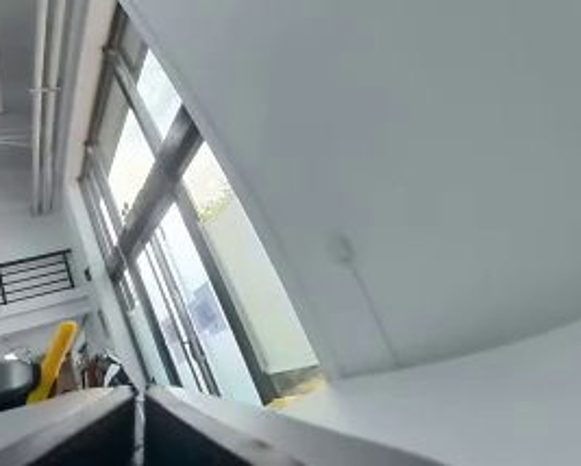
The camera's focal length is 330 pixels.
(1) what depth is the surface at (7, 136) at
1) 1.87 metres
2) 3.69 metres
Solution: 2
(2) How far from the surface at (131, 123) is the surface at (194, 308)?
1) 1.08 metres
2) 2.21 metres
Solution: 2
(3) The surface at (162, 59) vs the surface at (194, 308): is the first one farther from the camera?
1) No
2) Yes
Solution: 1
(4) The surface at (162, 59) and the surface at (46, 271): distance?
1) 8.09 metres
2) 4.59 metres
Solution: 2
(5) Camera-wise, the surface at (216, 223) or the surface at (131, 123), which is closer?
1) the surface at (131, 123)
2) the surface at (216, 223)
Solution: 2
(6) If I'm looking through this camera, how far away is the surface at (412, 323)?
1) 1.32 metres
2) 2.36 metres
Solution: 1
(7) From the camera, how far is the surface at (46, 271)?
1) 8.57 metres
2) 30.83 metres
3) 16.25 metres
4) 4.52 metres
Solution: 4
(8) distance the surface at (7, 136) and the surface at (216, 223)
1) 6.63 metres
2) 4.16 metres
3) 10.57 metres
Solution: 2
